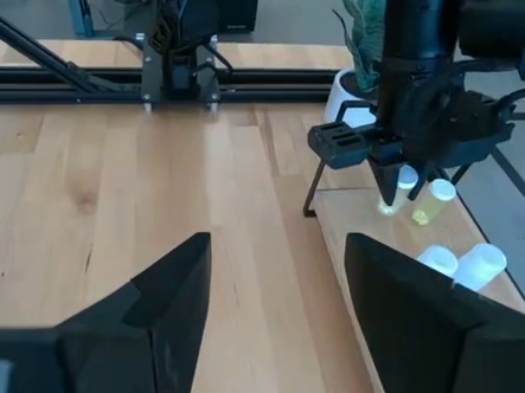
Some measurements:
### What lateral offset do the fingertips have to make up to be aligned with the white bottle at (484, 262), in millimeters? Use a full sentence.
Taken left-right from the claw, the white bottle at (484, 262) is located 222 mm right.

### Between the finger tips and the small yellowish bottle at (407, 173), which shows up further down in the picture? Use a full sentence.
In the picture, the finger tips appear further down.

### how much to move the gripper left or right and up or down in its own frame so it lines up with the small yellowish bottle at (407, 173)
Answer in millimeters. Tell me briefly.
You'd move 154 mm right and 67 mm down.

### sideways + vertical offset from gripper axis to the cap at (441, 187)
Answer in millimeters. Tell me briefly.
You'd move 209 mm right and 94 mm down.

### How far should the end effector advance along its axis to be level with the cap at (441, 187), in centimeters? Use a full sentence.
Along where the gripper points, the separation between its tips and the cap at (441, 187) is 30.4 cm.

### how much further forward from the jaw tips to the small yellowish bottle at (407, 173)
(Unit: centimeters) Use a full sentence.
Along where the gripper points, the separation between its tips and the small yellowish bottle at (407, 173) is 27.2 cm.

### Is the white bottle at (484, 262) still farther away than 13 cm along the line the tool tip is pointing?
yes

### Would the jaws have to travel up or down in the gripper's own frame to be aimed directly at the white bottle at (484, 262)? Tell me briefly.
It's down.

